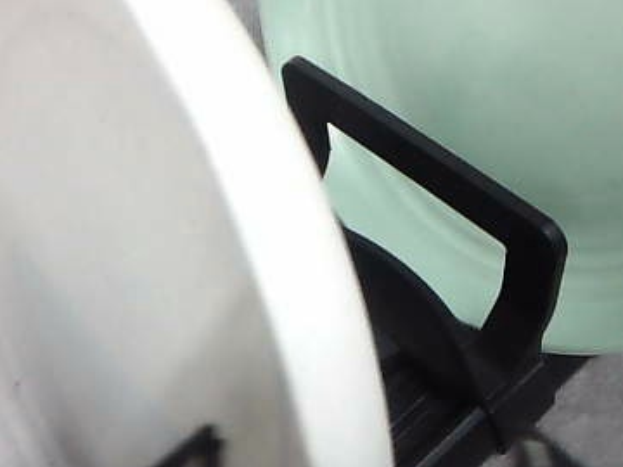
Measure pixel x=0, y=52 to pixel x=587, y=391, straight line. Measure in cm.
20 centimetres
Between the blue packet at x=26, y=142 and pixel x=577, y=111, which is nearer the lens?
No blue packet in view, so I can't say.
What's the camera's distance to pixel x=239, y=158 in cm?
8 centimetres
